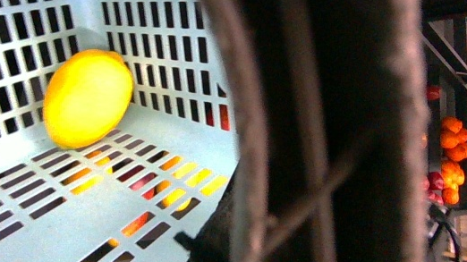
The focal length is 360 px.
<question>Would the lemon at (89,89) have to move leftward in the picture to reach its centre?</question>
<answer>no</answer>
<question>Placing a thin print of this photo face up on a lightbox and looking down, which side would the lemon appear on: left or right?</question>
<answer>left</answer>
